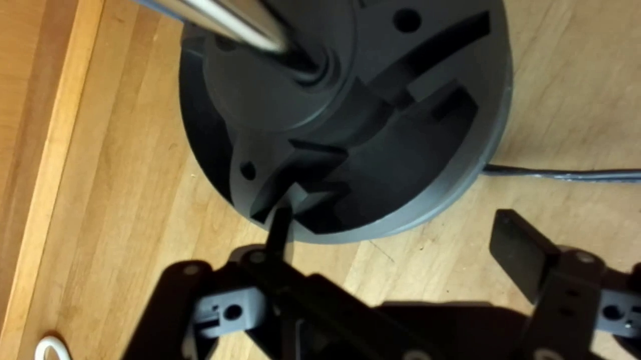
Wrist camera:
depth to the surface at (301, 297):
0.089 m.
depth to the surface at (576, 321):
0.081 m.
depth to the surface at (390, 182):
0.178 m.
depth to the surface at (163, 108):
0.278 m.
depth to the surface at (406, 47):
0.124 m.
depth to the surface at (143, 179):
0.287 m.
